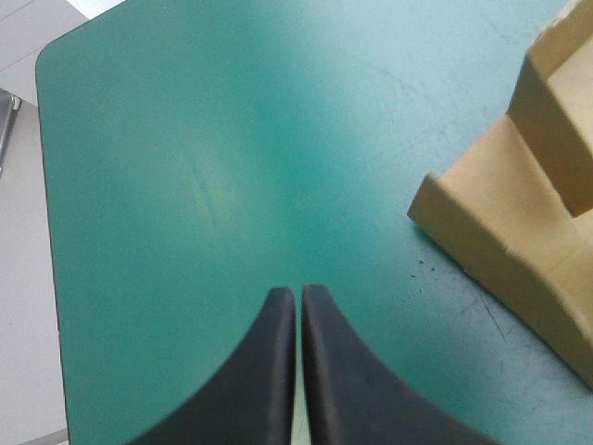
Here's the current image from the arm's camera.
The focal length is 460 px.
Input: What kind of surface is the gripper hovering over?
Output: A smooth, flat green surface.
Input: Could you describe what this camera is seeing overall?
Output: The view looks down on a smooth green surface, with two dark gripper fingers reaching in from the bottom edge. Brown cardboard-like pieces with raised edges sit on the right side. Pale grey areas are visible beyond the green surface on the left.
Input: What is the depth value of the box at <519, 223>? Reply in plain English.
Output: Approximately 0.354 m.
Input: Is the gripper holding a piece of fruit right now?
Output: No, no fruit is visible.
